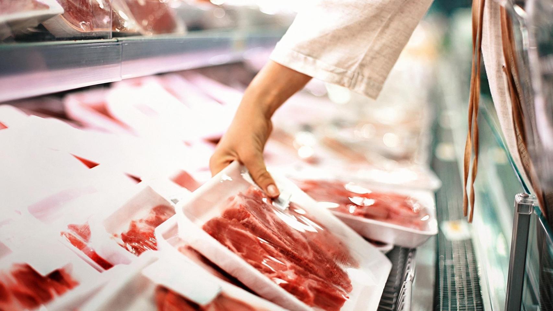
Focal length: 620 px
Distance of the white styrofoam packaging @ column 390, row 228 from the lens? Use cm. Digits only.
78.2
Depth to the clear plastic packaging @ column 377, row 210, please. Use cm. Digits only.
82.1
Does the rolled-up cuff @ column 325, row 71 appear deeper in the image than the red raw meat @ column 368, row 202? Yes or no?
no
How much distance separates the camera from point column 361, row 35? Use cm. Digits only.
73.0
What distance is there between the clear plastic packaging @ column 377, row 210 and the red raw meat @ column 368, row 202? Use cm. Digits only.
3.0
